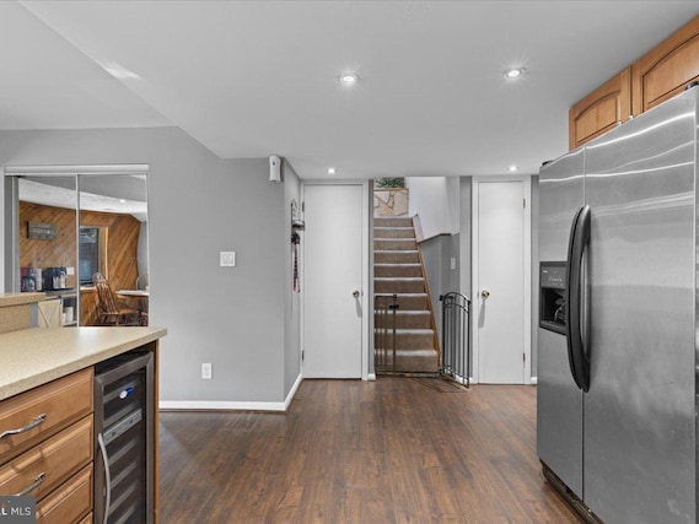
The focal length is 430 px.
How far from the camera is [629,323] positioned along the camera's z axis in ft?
5.48

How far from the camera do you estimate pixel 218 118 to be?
107 inches

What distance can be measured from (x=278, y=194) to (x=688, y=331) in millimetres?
3004

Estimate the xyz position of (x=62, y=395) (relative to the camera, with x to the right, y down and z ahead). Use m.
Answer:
(-0.85, 0.40, 1.28)

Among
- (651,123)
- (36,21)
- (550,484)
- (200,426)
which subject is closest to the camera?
(651,123)

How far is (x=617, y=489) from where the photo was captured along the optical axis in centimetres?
174

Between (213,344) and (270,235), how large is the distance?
3.49 feet

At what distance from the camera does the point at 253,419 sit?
11.5 ft

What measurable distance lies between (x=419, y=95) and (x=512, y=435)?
2.49 m

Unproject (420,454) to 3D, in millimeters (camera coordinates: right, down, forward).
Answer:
(468, 1270, 2868)

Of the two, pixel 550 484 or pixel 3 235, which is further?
pixel 3 235

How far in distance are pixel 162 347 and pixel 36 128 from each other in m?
2.18

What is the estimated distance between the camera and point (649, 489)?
156 centimetres

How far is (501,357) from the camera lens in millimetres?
4596

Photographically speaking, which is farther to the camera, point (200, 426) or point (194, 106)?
point (200, 426)

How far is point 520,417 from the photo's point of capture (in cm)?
359

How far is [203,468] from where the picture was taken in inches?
105

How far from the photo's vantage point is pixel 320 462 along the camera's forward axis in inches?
109

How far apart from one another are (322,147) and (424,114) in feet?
3.36

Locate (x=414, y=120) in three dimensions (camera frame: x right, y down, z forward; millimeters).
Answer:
(413, -898, 2767)

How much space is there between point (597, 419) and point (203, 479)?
212 cm

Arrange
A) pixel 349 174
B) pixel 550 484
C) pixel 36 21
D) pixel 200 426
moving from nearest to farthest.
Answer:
pixel 36 21, pixel 550 484, pixel 200 426, pixel 349 174

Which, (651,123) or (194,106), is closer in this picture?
(651,123)
